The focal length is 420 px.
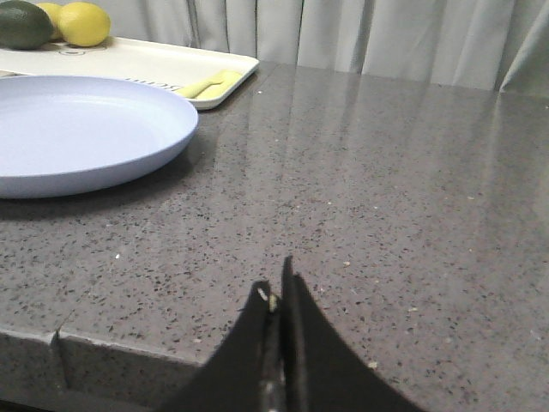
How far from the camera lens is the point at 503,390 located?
18.4 centimetres

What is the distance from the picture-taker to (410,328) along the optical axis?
0.21 m

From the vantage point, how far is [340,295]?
0.23m

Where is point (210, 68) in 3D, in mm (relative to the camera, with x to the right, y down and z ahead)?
(-92, -193, 639)

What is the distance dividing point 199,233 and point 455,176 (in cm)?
24.4

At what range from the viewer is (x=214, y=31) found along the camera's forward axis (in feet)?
2.40

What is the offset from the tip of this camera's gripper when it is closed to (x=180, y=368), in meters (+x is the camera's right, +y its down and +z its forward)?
(-0.042, 0.042, 0.067)

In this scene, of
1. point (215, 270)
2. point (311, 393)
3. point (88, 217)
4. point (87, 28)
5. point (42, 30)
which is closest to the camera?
point (311, 393)

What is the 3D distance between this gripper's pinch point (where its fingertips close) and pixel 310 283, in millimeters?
118

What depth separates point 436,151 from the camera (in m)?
0.43

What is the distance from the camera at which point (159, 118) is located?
1.316 ft

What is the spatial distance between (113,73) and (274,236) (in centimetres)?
40.4

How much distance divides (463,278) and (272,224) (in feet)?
0.40

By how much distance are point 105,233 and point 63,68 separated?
396 millimetres

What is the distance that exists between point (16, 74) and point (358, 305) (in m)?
0.46

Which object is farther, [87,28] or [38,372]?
[87,28]

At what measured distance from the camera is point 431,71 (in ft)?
2.33

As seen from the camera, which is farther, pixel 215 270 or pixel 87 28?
pixel 87 28

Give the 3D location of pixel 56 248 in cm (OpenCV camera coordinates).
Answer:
(-12.1, 2.9, 23.9)

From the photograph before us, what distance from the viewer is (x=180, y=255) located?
243 mm

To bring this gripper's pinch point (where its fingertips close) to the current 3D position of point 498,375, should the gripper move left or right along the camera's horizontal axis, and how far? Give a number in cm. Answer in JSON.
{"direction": "right", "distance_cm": 9.8}

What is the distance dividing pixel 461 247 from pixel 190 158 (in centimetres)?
22.0

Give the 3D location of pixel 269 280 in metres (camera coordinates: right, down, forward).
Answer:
(-0.001, 0.046, 0.232)

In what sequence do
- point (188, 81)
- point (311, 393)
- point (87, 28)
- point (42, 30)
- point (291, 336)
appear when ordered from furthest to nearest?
point (87, 28) > point (42, 30) > point (188, 81) > point (291, 336) > point (311, 393)

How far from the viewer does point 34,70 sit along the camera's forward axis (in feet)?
1.75

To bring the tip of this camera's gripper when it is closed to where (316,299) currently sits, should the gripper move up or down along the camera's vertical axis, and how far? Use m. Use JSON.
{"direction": "down", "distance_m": 0.023}
